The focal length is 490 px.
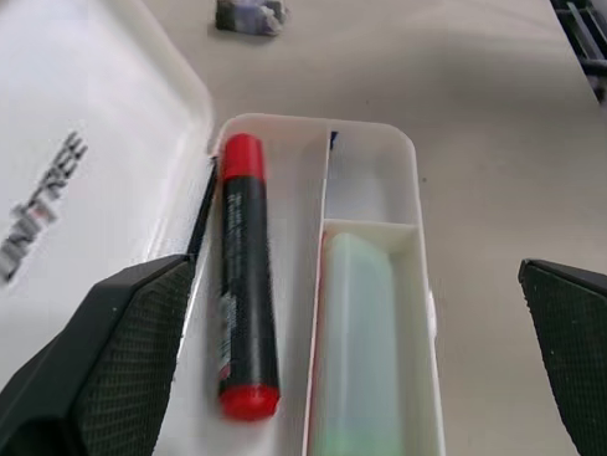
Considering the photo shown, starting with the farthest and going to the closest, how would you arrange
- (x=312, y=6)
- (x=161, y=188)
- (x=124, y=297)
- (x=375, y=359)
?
(x=312, y=6) → (x=161, y=188) → (x=375, y=359) → (x=124, y=297)

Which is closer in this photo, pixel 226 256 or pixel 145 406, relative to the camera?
pixel 145 406

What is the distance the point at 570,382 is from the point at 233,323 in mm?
97

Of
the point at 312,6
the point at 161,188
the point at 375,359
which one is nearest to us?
the point at 375,359

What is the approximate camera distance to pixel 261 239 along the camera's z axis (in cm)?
17.5

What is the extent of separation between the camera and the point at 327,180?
210 millimetres

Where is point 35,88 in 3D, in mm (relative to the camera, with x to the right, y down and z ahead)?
(-76, -39, 143)

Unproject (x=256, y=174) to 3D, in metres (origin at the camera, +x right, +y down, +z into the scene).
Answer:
(-0.018, -0.021, 0.196)

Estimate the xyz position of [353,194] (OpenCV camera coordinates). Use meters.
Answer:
(0.021, -0.014, 0.207)

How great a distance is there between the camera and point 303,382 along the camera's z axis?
154mm

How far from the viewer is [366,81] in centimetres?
26.4

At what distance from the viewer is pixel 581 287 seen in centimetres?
7.9

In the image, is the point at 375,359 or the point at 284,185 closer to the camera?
the point at 375,359

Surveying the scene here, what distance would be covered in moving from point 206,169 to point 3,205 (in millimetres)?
85

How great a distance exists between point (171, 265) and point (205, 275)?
84mm

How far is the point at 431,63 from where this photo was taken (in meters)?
0.278

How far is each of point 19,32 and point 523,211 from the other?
0.192 metres

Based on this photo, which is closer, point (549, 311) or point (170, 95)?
point (549, 311)

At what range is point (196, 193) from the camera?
0.192m

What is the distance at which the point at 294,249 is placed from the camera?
0.617ft

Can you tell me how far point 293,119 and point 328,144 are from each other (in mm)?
20

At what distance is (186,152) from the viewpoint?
0.200 meters

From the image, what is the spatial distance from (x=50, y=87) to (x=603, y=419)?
0.519ft
